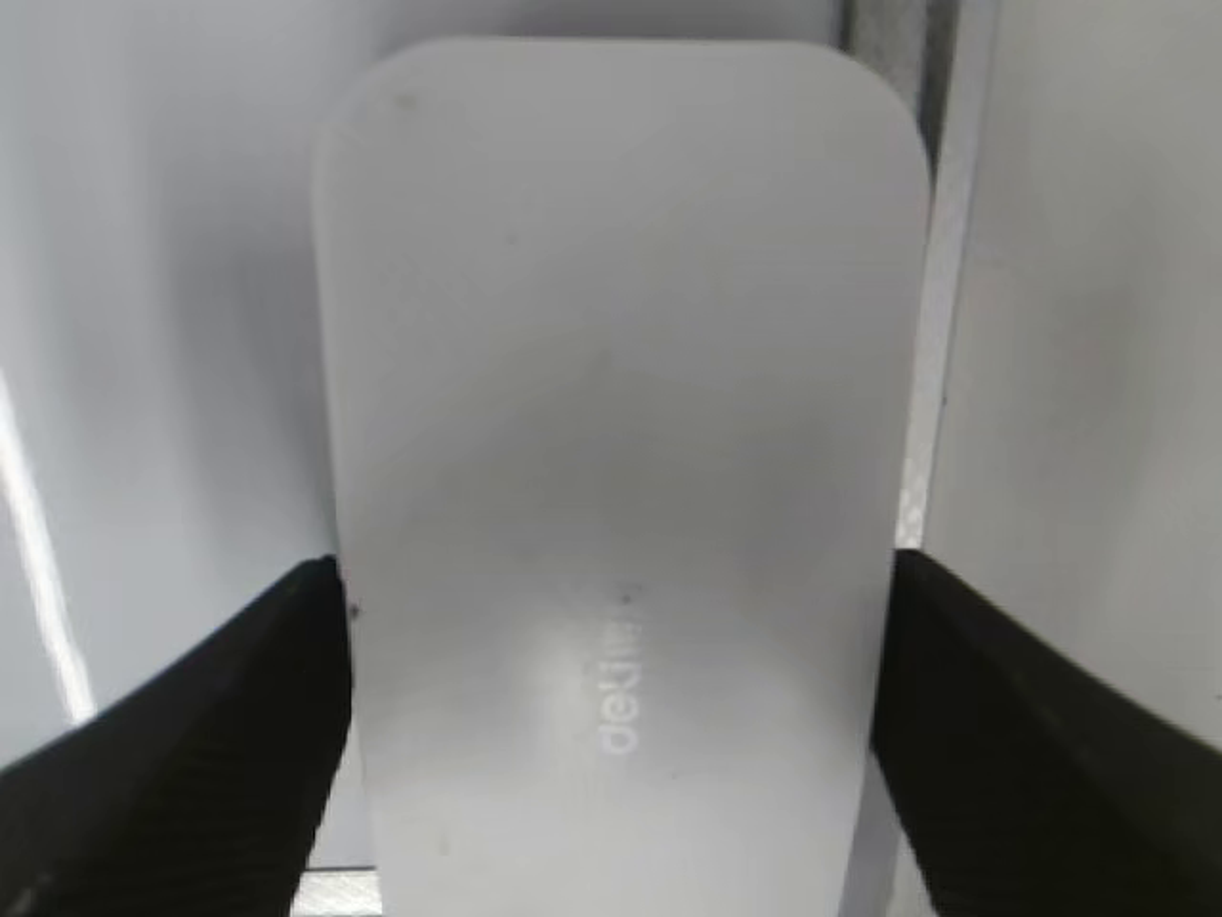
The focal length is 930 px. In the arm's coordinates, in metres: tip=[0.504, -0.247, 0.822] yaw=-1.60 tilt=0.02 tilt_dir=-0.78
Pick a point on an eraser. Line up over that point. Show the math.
Eraser: at (611, 440)
Spot straight below the gripper: (606, 620)
Gap right in the picture ≈ 0.000 m
Gap up in the picture ≈ 0.029 m
Picture right, in the arm's axes = (cos(yaw), sin(yaw)) = (cos(-1.60), sin(-1.60)) = (-0.029, -1.000)
Picture up, in the arm's axes = (-sin(yaw), cos(yaw)) = (1.000, -0.029)
Move = gap right × picture right + gap up × picture up = 0.000 × (-0.029, -1.000) + 0.029 × (1.000, -0.029) = (0.029, -0.001) m
Target = tip + move = (0.504, -0.247) + (0.029, -0.001) = (0.533, -0.248) m
Distance to move = √(0.029² + (-0.001)²) = 0.029 m
Lined up before moving (within 0.02 m)? 0.029 ≥ 0.02, so no
